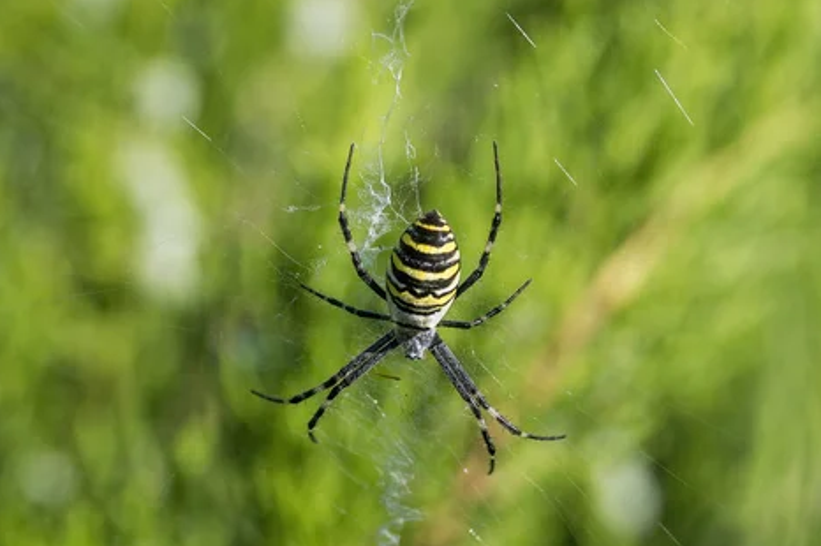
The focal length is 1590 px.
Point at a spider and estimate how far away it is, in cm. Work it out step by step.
Position in the image: (418, 309)
Endpoints: (488, 471), (495, 143)
Apparent span = √((495 − 488)² + (471 − 143)²) = 328 px
Real span ≈ 3.9 cm
Depth = focal length × real span / apparent span = 1590 × 3.9 / 328 = 18.9 cm
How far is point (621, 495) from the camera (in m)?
0.169
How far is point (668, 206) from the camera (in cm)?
15.3
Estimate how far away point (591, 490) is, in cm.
16.9
